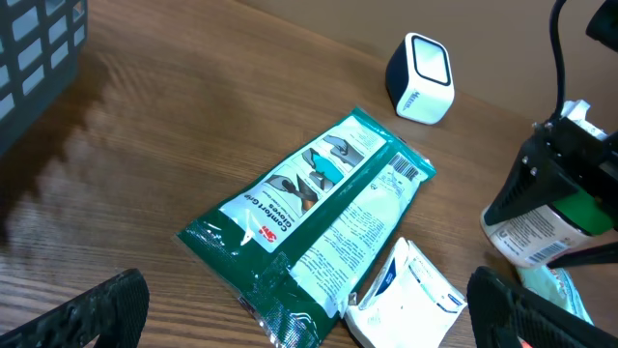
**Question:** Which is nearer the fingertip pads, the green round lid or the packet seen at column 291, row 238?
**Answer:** the packet

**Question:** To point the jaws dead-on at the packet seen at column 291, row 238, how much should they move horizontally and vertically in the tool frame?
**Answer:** 0.015 m left; 0.098 m down

